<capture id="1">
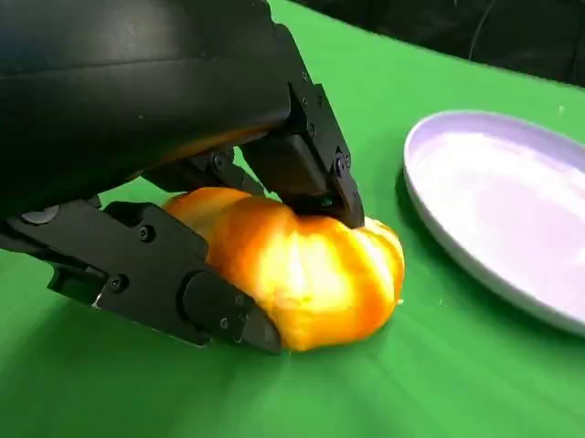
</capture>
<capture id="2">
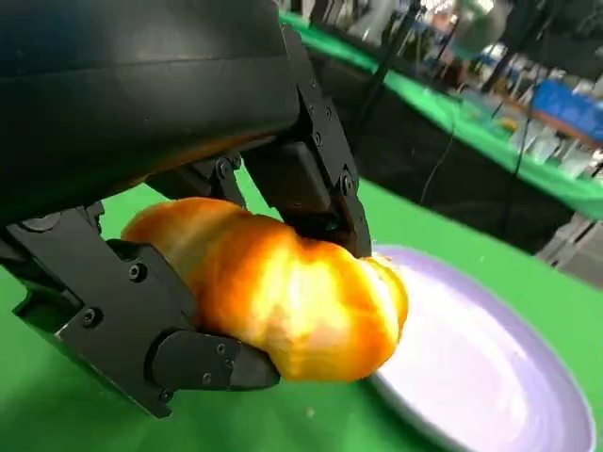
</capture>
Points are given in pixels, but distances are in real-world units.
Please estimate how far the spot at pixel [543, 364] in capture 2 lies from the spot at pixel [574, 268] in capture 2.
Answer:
331.8 centimetres
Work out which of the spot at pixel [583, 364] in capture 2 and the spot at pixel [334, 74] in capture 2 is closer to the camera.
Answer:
the spot at pixel [583, 364] in capture 2
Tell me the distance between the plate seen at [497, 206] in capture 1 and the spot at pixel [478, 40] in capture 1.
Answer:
74.9 centimetres
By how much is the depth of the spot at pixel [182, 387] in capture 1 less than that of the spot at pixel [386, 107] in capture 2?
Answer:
75.9 centimetres
